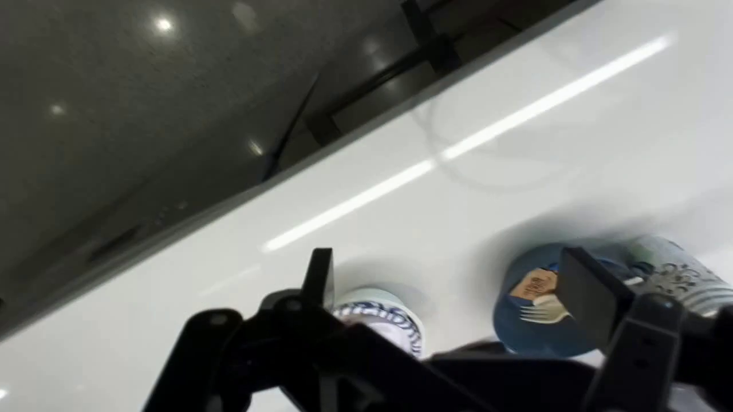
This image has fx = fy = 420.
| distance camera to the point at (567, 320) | 0.57 m. |
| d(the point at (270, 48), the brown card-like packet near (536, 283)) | 1.12 m. |
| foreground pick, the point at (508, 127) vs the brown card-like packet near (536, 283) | The point at (508, 127). |
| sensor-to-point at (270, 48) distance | 1.33 m. |
